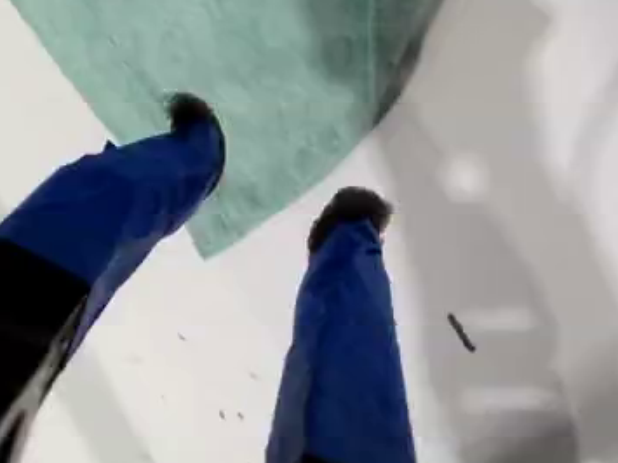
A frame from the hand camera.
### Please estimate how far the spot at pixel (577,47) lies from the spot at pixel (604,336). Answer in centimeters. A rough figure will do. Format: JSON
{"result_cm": 9}

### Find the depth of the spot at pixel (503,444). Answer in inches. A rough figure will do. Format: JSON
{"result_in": 12}

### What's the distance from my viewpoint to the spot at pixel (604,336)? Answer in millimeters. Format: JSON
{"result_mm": 279}

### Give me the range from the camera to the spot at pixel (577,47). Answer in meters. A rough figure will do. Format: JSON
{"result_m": 0.25}

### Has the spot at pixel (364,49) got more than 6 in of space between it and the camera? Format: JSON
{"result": true}

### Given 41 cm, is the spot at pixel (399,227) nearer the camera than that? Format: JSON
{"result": true}

